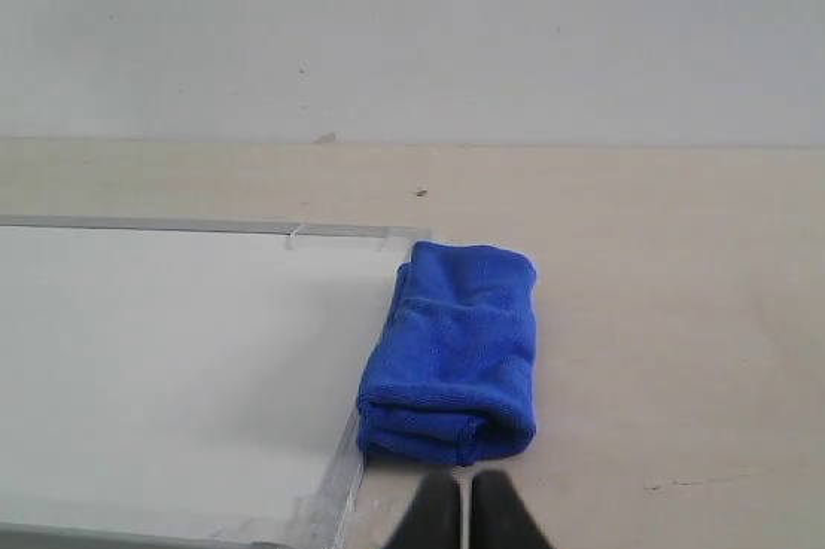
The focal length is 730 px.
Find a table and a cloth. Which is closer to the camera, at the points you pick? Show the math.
Table: at (743, 298), depth ~ 46.0 cm
Cloth: at (451, 356), depth ~ 37.8 cm
Depths: 37.8 < 46.0
Closer: cloth
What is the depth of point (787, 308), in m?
0.450
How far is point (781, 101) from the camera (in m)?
0.608
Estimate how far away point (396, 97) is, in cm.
64.6
